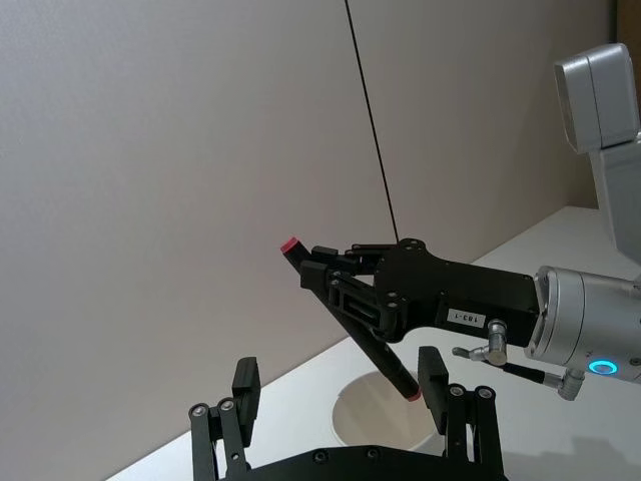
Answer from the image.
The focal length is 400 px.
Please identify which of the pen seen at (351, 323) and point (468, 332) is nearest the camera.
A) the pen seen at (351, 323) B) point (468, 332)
B) point (468, 332)
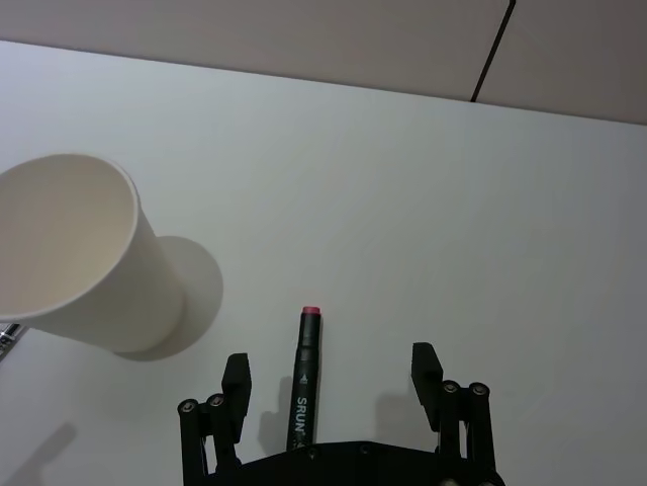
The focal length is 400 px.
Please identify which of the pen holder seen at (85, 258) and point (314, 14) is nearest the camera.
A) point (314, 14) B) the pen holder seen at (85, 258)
B) the pen holder seen at (85, 258)
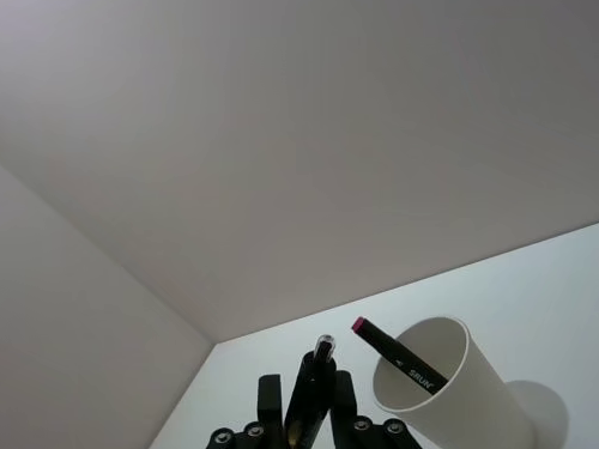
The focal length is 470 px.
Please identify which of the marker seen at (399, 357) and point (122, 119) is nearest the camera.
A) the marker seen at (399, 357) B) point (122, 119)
A) the marker seen at (399, 357)
